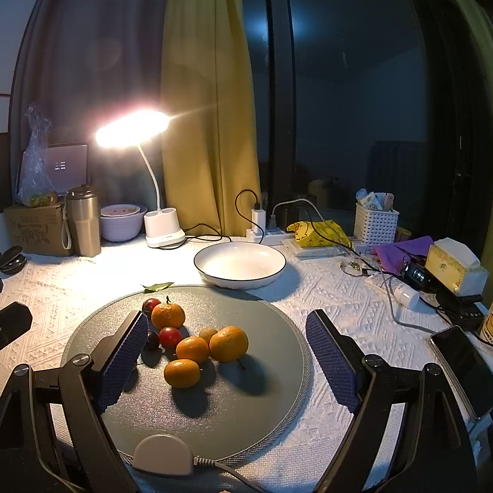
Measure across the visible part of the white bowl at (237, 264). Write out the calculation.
Actual size ≈ 17.1 cm
Opposite edges: (195, 265), (284, 265)
Size in pixels = 284 − 195 = 89 px
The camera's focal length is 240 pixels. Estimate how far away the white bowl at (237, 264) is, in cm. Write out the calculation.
Distance from the camera = focal length × actual size / size in pixels = 240 × 17.1 / 89 = 46.1 cm
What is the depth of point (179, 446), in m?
0.141
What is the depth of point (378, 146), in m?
0.617
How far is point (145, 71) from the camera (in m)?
0.487
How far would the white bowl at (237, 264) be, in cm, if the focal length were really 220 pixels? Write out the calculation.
Distance from the camera = focal length × actual size / size in pixels = 220 × 17.1 / 89 = 42.3 cm
